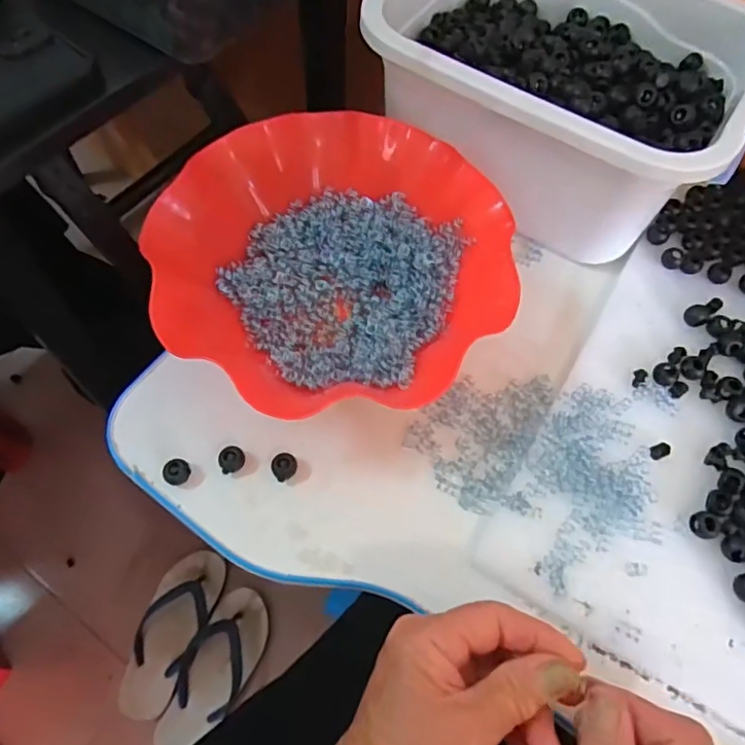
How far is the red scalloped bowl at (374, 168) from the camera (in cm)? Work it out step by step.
Endpoints: (139, 248), (512, 248)
Physical span ≈ 24.2 cm
Apparent span = 512 - 139 = 373 px
Focal length ≈ 580 px
Depth = focal length × physical span / apparent span = 580 × 24.2 / 373 = 37.6 cm
